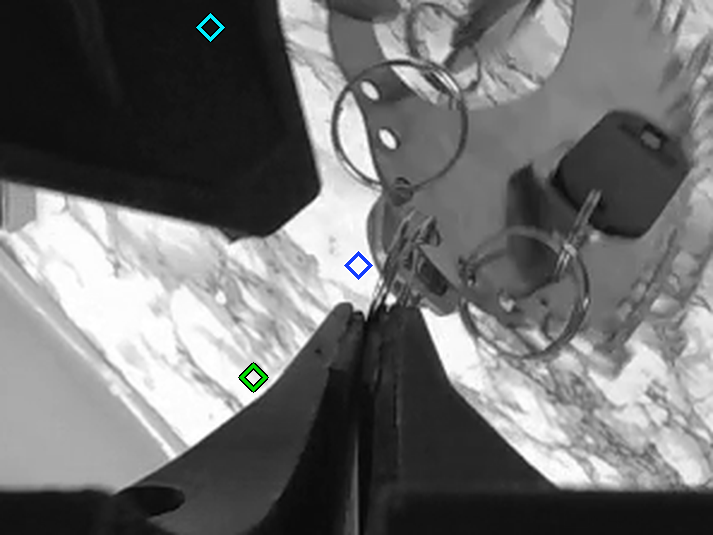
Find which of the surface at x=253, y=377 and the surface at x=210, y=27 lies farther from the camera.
The surface at x=253, y=377.
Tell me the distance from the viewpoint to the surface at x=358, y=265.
51.1 centimetres.
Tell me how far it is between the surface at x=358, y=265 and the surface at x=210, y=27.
40.4 centimetres.
